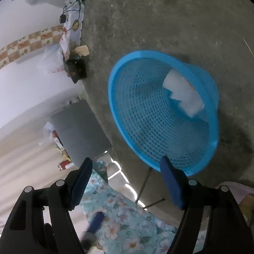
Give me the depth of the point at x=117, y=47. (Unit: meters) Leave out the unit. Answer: 0.454
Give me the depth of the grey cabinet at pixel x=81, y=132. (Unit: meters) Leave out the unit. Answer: 1.043
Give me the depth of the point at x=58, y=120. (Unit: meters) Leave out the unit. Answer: 0.969
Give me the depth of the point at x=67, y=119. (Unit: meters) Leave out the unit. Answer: 1.006
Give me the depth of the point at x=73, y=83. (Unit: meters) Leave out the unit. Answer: 0.976
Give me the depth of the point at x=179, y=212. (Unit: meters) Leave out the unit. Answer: 0.637
